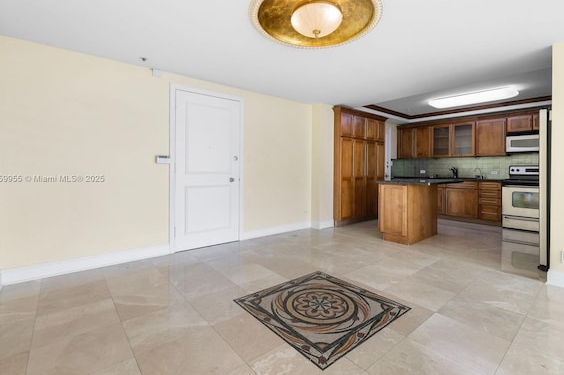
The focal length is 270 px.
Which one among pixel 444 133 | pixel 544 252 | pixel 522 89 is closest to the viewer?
pixel 544 252

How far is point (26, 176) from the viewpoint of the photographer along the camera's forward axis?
2.88 m

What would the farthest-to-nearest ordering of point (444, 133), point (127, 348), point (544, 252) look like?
point (444, 133) > point (544, 252) > point (127, 348)

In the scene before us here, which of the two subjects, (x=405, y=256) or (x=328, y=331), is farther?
(x=405, y=256)

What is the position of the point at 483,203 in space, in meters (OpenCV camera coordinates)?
(4.25, 0.33, 5.44)

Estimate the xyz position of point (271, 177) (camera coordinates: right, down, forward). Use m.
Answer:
(-0.17, -0.19, 4.82)

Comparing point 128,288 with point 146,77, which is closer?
point 128,288

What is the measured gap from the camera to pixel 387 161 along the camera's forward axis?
7060 millimetres

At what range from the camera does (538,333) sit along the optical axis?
71.6 inches

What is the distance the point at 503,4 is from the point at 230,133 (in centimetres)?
347

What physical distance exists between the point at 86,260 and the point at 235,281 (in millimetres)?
1776

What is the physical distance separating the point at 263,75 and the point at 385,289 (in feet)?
9.82

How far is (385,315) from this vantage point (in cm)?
210

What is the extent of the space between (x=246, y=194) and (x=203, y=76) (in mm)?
1893

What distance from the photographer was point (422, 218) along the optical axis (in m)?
4.28

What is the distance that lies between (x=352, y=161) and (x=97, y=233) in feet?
14.5

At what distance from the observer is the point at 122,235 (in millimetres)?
3422

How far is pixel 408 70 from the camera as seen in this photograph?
3288 millimetres

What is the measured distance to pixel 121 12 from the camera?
224cm

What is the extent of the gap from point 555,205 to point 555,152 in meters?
0.53

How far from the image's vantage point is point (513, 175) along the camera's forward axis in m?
5.35

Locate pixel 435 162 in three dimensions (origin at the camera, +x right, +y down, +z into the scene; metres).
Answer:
(4.01, -0.66, 6.76)
